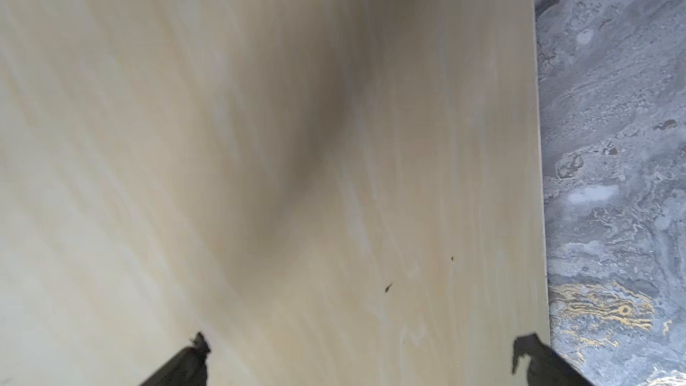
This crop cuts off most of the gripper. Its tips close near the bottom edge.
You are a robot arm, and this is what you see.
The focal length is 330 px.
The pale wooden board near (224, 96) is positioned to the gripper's left.
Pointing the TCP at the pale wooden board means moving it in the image up.
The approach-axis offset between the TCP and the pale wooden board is 4.7 cm.
